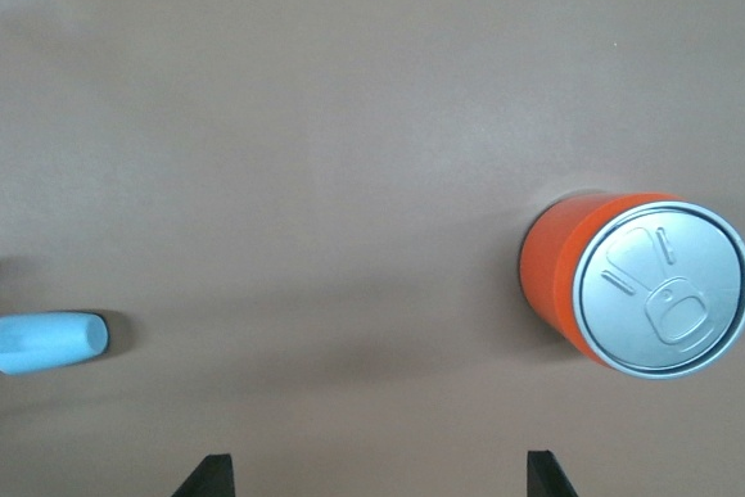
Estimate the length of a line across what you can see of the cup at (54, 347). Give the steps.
True span ≈ 7.1 cm
Edges: (52, 313), (56, 368)
Apparent span = √((56 − 52)² + (368 − 313)²) = 55 px
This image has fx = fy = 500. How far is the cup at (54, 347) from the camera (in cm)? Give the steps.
Distance from the camera = focal length × true span ÷ apparent span = 500 × 7.1 ÷ 55 = 64.5 cm
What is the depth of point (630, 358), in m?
0.452
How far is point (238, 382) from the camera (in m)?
0.685
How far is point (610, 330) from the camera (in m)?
0.448
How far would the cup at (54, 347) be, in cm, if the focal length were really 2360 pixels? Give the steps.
Distance from the camera = focal length × true span ÷ apparent span = 2360 × 7.1 ÷ 55 = 304.7 cm
